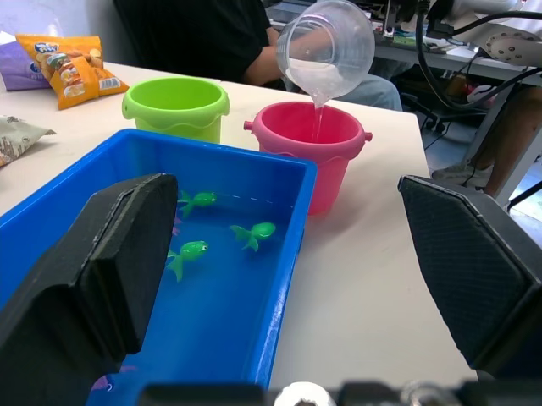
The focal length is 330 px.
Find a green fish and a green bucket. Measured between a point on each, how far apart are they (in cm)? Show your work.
Green fish: at (260, 232), depth ≈ 29.9 cm
Green bucket: at (174, 114), depth ≈ 33.4 cm
Offset across the image ≈ 14.4 cm
Depth offset = 33.4 − 29.9 = 3.5 cm
Distance = √(offset across the image² + depth offset²) = √(14.4² + 3.5²) = 14.8 cm
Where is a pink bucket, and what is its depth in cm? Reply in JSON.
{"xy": [283, 126], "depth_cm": 37.9}
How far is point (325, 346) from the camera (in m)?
0.235
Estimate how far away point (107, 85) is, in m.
0.574
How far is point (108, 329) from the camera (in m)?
0.063
